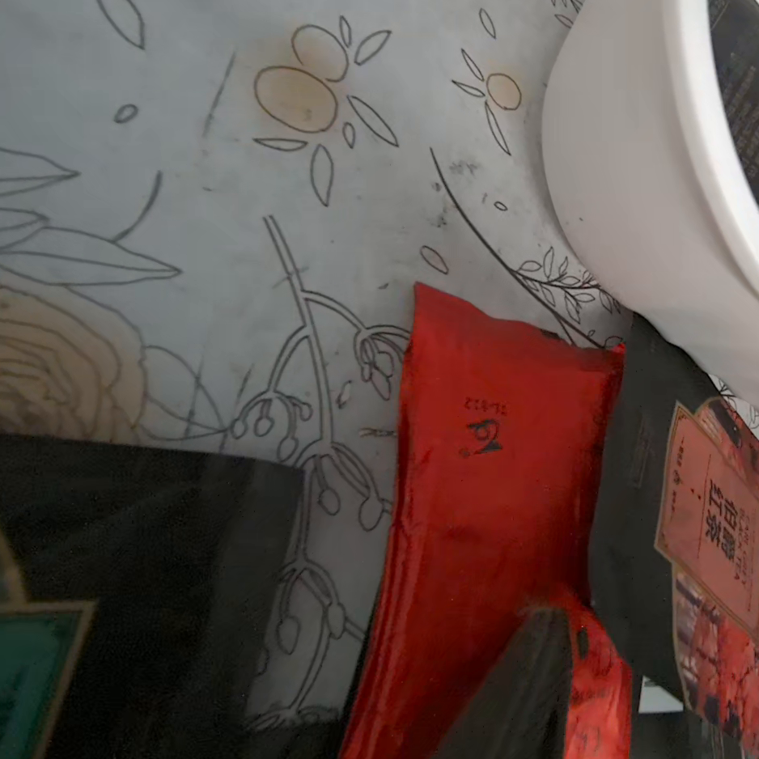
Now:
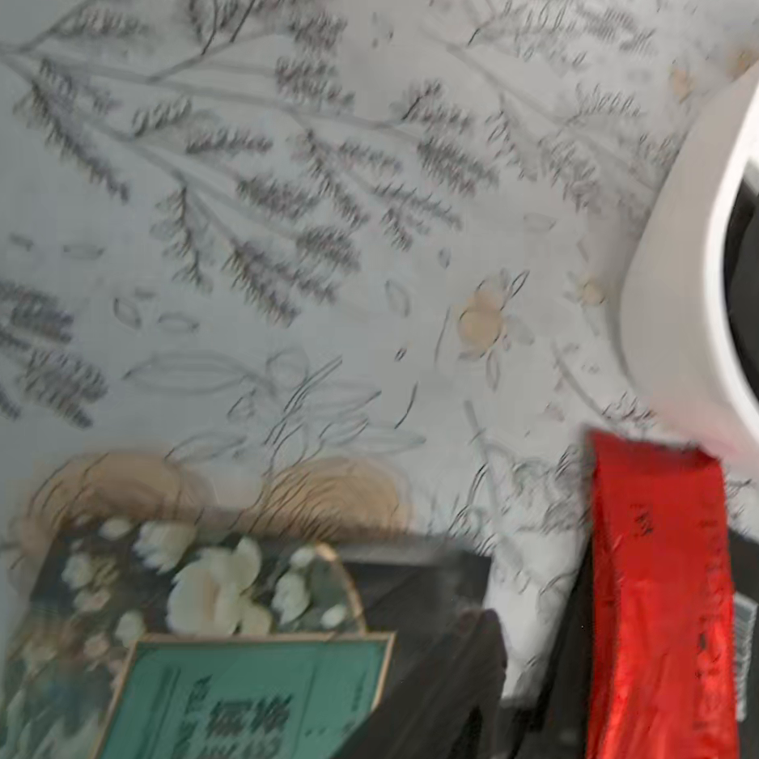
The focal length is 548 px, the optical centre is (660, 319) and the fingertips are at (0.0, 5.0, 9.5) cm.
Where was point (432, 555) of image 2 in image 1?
[186, 466]
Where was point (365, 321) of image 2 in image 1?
[43, 38]
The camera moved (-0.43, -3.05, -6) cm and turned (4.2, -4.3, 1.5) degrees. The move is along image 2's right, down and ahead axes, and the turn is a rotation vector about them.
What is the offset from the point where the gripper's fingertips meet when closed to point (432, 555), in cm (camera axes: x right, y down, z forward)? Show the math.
Same point in image 1: (186, 466)
Lens distortion: small
With the camera's turn undone = (186, 466) rotated by (-4.2, 4.3, -1.5) degrees = (248, 511)
Shift in x = 248 - 432 = -184 px
Pixels from centre = 248 - 660 = -412 px
Depth = (focal length * move right - pixels from centre * move ahead) / shift = (548 * (-0.43) - (-412) * (-6)) / (-184) = (-235.64 - 2472) / (-184) = -2707.64 / (-184) = 14.7 cm
Right of the camera ~ -6.2 cm
Down from the camera ~ 5.9 cm
Offset = (right, down, depth) - fingertips = (-6.2, 5.9, 14.7) - (0.0, 5.0, 9.5) = (-6.2, 0.9, 5.2) cm
If I closed now, would that point be between the fingertips? no
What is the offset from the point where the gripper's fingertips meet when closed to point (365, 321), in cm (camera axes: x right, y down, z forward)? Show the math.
Same point in image 1: (43, 38)
Lens distortion: small
With the camera's turn undone = (43, 38) rotated by (-4.2, 4.3, -1.5) degrees = (140, 119)
Shift in x = 140 - 365 = -225 px
Pixels from centre = 140 - 660 = -520 px
Depth = (focal length * move right - pixels from centre * move ahead) / shift = (548 * (-0.43) - (-520) * (-6)) / (-225) = (-235.64 - 3120) / (-225) = -3355.64 / (-225) = 14.9 cm
Right of the camera = (x - centre x) * depth / focal length = (365 - 660) * 14.9 / 548 = -8.0 cm
Down from the camera = (y - centre y) * depth / focal length = (321 - 319) * 14.9 / 548 = 0.1 cm
Offset = (right, down, depth) - fingertips = (-8.0, 0.1, 14.9) - (0.0, 5.0, 9.5) = (-8.0, -4.9, 5.4) cm
If I closed now, would that point be between the fingertips? no
